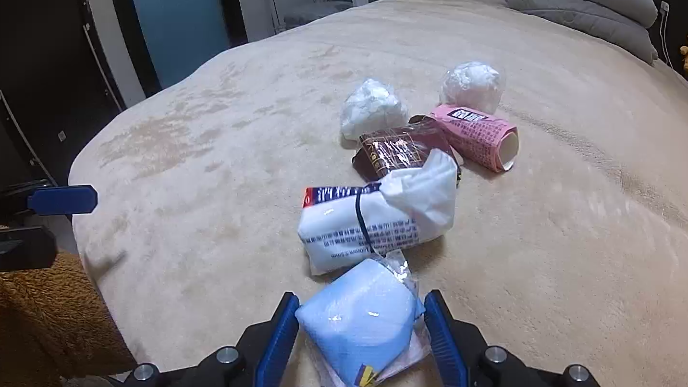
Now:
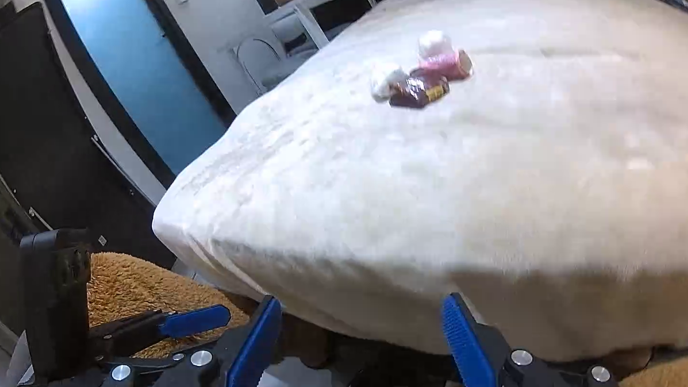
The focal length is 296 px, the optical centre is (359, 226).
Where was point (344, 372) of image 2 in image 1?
hidden
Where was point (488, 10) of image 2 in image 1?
[562, 53]
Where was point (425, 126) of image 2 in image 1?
hidden
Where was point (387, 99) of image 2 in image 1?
[354, 149]
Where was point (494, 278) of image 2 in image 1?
out of view
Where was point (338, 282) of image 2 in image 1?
out of view
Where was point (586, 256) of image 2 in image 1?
out of view
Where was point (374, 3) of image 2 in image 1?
out of view
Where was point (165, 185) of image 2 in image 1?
[145, 92]
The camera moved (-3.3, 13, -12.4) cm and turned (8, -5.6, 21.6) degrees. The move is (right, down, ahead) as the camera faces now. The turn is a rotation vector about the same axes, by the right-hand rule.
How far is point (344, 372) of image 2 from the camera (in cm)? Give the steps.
In image 1: hidden, so can't triangulate
Depth by eye ~ 62.8 cm
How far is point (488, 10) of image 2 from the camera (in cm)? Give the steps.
In image 1: (562, 53)
Lens distortion: too large to triangulate
Depth by eye ~ 52.3 cm
